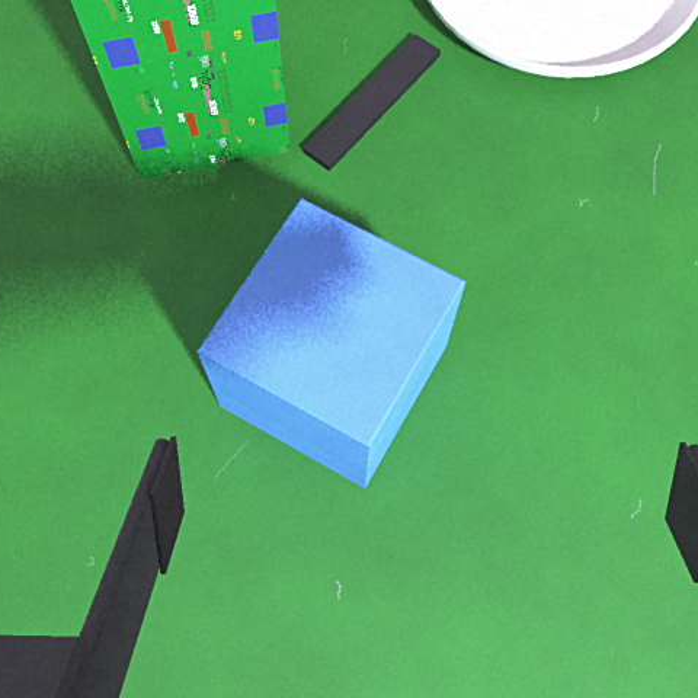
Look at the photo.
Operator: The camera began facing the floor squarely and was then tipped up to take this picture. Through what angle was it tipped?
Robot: About 21 degrees
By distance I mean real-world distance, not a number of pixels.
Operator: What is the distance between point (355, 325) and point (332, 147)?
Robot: About 5 inches
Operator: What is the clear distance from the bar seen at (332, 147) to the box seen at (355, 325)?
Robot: About 2 inches
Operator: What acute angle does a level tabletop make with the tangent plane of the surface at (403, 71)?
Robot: About 0 degrees
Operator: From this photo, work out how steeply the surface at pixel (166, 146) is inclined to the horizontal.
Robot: About 90 degrees
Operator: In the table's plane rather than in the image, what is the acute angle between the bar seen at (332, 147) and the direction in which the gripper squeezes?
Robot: About 52 degrees
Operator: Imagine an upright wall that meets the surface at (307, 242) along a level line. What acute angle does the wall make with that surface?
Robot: About 90 degrees
